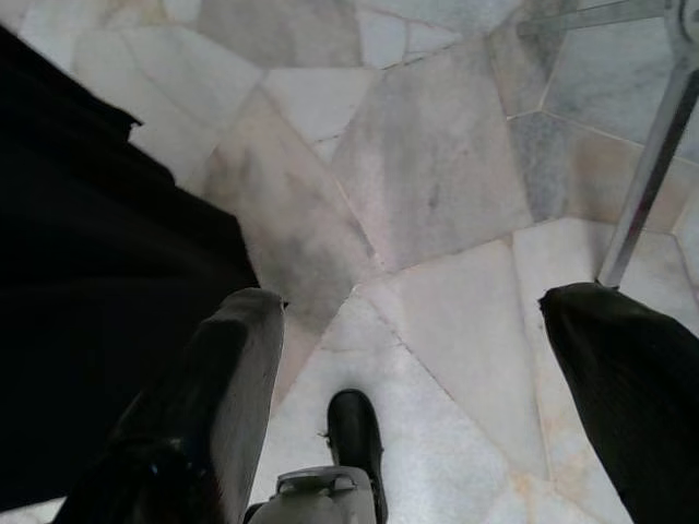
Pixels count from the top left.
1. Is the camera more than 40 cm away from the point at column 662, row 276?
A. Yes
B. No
A.
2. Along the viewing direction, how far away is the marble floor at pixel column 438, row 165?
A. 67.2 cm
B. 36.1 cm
A.
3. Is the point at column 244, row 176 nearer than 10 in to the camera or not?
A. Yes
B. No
B.
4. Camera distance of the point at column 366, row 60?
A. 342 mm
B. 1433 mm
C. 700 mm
C.
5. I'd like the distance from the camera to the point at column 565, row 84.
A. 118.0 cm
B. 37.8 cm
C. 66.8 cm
C.
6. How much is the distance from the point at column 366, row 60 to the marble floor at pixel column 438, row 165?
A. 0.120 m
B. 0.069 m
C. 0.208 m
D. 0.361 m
C.
